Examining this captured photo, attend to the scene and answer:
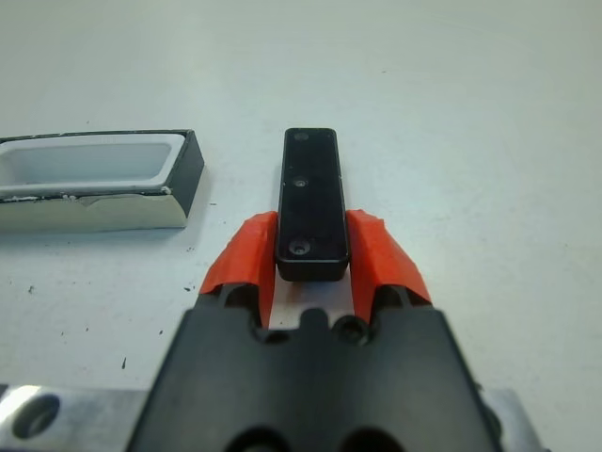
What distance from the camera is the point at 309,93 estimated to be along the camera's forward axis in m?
0.213

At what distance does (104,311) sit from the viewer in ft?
0.345

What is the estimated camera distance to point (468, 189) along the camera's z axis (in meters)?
0.149

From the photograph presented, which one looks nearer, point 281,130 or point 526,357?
point 526,357

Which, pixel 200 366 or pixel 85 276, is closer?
pixel 200 366

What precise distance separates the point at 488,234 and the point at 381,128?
9.7 centimetres

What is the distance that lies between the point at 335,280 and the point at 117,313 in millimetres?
83

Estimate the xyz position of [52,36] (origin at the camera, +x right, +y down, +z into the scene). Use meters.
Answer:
(-0.281, -0.226, 0.291)

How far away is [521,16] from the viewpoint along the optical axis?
355 mm

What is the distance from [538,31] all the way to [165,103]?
41.9 centimetres

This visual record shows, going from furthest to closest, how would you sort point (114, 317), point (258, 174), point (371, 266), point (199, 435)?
1. point (258, 174)
2. point (114, 317)
3. point (371, 266)
4. point (199, 435)

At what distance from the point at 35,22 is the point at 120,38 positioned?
169mm

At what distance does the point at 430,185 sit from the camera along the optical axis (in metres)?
0.151

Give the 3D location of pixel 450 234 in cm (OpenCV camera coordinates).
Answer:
(6.4, -0.4, 12.9)

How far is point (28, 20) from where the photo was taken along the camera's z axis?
336mm

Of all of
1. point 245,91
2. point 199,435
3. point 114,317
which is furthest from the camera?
point 245,91

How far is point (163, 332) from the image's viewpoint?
0.329 feet

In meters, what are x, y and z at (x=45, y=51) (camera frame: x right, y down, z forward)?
(-0.260, -0.189, 0.264)

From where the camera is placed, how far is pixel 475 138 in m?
0.179

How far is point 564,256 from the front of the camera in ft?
0.398

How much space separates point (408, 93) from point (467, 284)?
0.550 feet

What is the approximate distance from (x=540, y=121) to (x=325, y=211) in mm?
188

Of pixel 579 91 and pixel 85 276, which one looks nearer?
pixel 85 276
